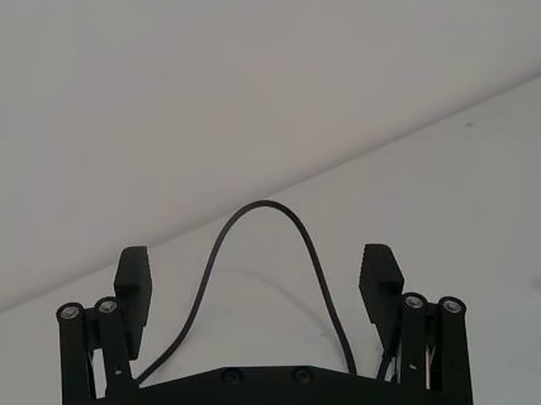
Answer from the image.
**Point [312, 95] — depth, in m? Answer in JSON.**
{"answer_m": 0.493}

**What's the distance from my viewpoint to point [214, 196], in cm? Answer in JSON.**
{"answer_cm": 46.6}

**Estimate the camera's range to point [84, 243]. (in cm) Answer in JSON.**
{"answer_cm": 41.2}

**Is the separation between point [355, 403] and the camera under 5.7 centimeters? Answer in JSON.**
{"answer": false}

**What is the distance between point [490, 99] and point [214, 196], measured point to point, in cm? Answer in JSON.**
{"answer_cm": 37.5}

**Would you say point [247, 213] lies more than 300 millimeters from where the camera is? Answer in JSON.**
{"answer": true}

